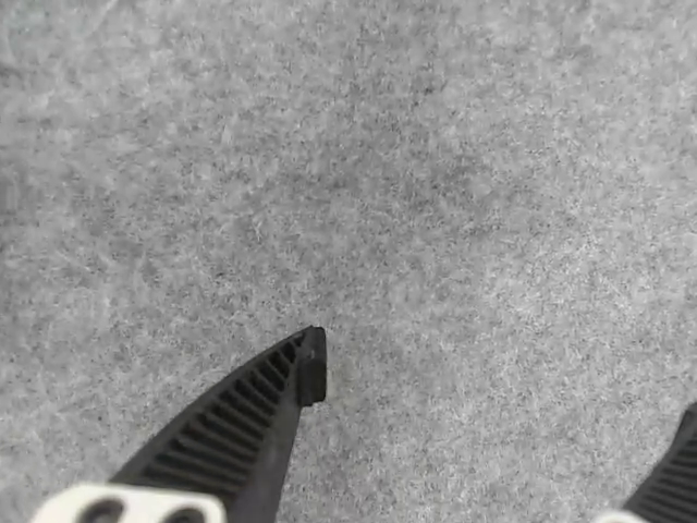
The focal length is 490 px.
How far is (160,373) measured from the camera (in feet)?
0.604

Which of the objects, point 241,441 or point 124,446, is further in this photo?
point 124,446

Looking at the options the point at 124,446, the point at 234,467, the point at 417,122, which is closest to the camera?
the point at 234,467

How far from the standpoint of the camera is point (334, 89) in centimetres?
19.8

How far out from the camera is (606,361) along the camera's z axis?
0.214m

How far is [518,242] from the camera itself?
0.685 ft

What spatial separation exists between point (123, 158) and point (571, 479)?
0.732 ft

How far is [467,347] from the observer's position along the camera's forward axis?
204mm

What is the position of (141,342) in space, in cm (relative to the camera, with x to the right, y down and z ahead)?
(-8.1, 3.0, 18.3)

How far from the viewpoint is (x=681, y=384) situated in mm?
219

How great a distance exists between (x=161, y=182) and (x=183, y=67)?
0.045m

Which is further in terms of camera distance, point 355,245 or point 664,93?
point 664,93

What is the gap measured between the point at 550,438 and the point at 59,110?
23.3 centimetres

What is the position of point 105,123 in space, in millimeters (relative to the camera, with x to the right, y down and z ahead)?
(-95, -52, 184)

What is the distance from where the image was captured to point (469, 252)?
205 millimetres

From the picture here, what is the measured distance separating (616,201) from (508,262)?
0.058 metres

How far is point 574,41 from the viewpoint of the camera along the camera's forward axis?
0.216m

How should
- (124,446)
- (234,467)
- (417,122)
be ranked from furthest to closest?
(417,122)
(124,446)
(234,467)

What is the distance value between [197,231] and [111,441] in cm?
8.3

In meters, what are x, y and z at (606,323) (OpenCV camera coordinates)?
(0.107, 0.026, 0.214)

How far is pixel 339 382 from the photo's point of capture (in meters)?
0.195

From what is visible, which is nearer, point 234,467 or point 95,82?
point 234,467

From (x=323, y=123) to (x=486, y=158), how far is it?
0.070 metres
